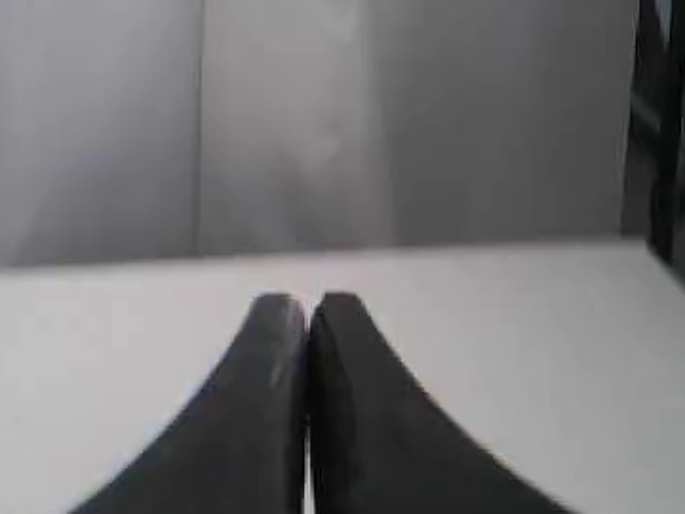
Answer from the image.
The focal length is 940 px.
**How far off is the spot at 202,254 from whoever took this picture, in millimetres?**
Roughly 935 millimetres.

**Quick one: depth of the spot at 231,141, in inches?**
I'd estimate 33.9 inches.

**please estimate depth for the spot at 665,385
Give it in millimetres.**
Maybe 577 millimetres.

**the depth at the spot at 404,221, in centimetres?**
I'd say 90.3 centimetres.

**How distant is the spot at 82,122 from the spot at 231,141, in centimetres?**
Best guess: 14.8 centimetres.

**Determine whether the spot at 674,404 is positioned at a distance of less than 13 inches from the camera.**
No

